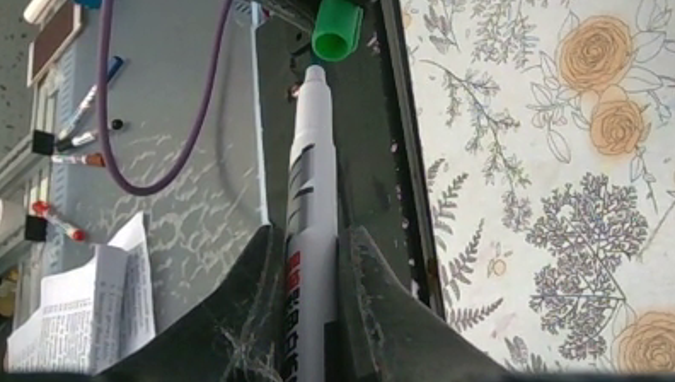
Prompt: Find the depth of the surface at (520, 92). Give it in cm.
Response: about 39.2 cm

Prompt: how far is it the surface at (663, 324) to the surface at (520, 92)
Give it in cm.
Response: about 13.8 cm

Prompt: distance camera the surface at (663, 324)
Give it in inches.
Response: about 12.5 in

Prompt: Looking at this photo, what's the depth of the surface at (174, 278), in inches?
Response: about 23.6 in

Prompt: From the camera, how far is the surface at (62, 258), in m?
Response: about 0.764 m

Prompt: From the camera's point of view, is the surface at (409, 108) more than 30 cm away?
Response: yep

